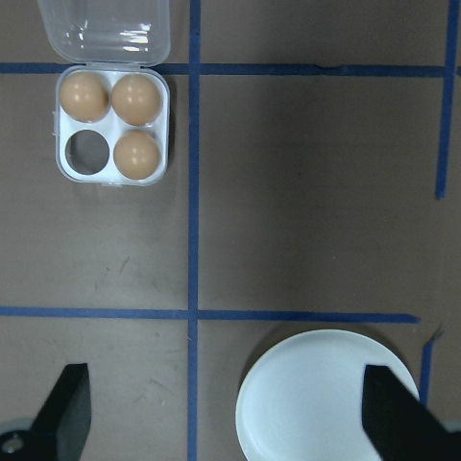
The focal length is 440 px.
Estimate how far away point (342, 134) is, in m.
0.42
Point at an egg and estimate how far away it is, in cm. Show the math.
Position in the image: (134, 96)
Edge pixels: (124, 76), (148, 122)
Span in pixels = √((148 - 124)² + (122 - 76)²) = 52 px
Real span ≈ 4.4 cm
Distance from the camera = focal length · real span / span in pixels = 440 · 4.4 / 52 = 37.2 cm
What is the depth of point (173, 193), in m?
0.43
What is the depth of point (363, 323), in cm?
43.9
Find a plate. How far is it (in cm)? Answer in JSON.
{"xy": [299, 402], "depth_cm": 44.6}
